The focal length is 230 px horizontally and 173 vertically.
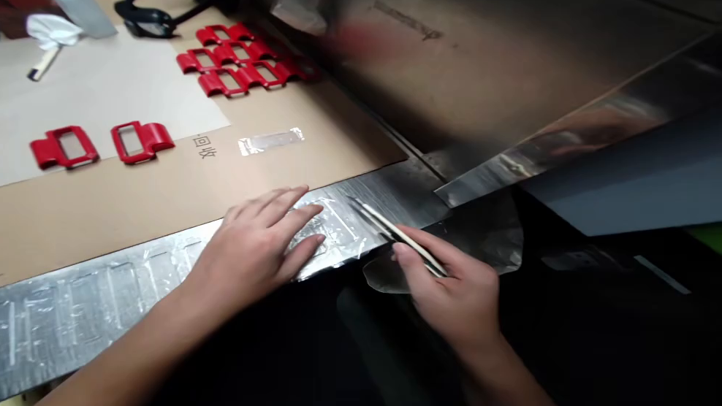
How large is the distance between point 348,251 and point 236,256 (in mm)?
137

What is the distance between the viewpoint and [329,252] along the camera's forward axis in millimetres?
274

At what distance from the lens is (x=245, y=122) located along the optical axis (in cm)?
33.2

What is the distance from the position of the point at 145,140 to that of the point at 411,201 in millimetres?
388

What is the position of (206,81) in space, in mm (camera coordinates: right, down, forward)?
(-259, -276, 332)

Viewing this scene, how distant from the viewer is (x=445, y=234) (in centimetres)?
69.7

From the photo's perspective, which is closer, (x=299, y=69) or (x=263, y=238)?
(x=263, y=238)

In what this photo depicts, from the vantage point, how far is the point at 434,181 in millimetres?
357

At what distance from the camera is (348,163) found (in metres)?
0.337

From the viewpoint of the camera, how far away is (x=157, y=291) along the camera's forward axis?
20.7 centimetres

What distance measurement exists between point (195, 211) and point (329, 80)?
1.205 feet

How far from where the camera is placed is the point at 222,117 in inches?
12.80

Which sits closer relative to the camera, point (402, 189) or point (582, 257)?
point (402, 189)

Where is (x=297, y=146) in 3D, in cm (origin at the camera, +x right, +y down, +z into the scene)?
(-9.6, -11.5, 33.3)

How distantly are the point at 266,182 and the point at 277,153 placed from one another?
64mm

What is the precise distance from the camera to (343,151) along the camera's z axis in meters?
0.345

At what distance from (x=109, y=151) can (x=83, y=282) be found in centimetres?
23.0

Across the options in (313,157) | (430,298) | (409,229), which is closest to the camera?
(430,298)

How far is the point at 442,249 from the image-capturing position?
0.244 meters

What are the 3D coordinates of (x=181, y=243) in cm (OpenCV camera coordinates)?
(-20.6, 6.4, 22.9)

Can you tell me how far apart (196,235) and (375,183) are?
249 millimetres

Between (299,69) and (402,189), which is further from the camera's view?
(299,69)

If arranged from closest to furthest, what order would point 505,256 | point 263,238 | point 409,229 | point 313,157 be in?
point 263,238
point 409,229
point 313,157
point 505,256
